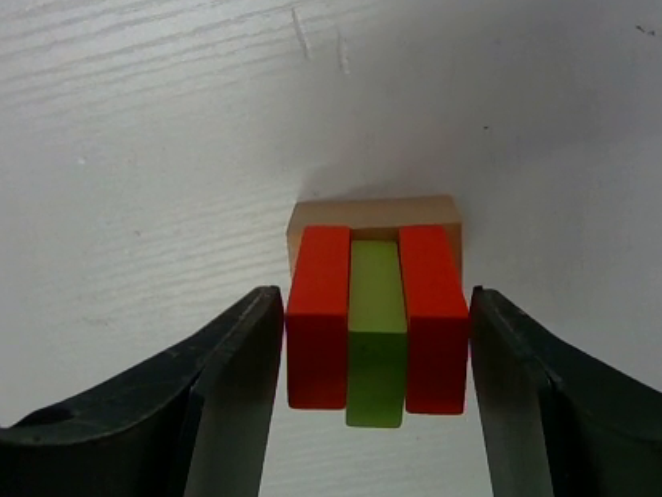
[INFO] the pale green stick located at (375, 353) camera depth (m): 0.13
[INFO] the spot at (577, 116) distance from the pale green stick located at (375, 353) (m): 0.10
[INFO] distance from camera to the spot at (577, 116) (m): 0.18
